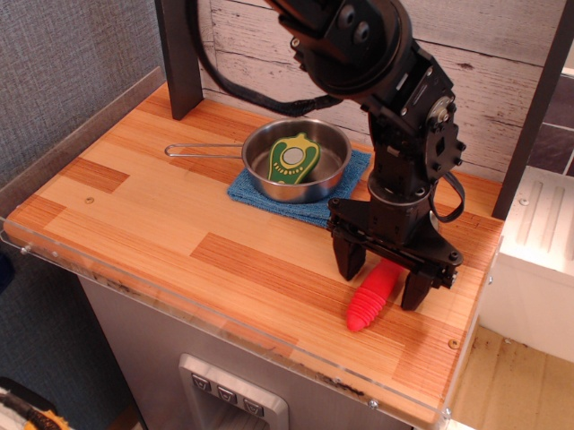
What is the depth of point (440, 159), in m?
0.317
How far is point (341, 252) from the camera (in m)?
0.410
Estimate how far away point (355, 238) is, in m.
0.404
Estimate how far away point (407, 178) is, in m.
0.323
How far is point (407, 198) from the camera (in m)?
0.335
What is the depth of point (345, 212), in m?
0.393
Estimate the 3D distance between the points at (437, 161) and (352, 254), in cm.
12.1
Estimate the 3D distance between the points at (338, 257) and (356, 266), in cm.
2.6
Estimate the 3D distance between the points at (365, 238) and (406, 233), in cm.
4.3
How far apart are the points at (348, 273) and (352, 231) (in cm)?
4.1
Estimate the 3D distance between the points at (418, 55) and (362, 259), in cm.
21.0
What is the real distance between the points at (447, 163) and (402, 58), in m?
0.118
